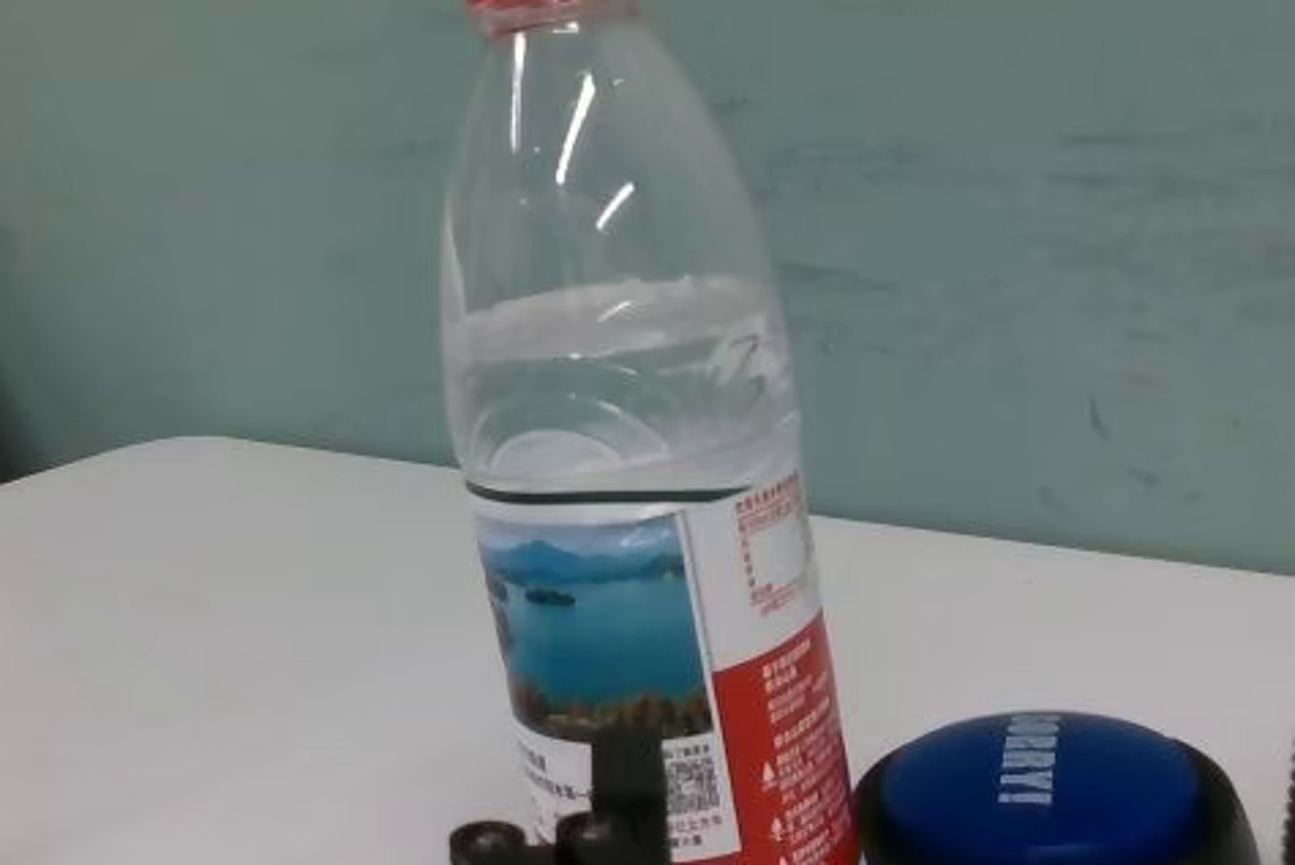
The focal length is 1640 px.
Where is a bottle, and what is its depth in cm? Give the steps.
Position in the image: (617, 345)
Opposite edges: (454, 438), (794, 391)
Size in the image = √((794 - 454)² + (438 - 391)²) = 343 px
Actual size ≈ 6.1 cm
Distance = focal length · actual size / size in the image = 1640 · 6.1 / 343 = 29.2 cm
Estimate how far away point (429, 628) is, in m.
0.60
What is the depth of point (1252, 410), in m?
0.52
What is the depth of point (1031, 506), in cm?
58.7
